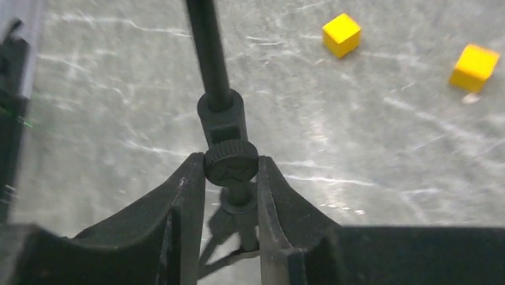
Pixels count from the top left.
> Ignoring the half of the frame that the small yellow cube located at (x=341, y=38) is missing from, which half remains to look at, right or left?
right
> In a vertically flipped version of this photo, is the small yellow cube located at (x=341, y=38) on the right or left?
right
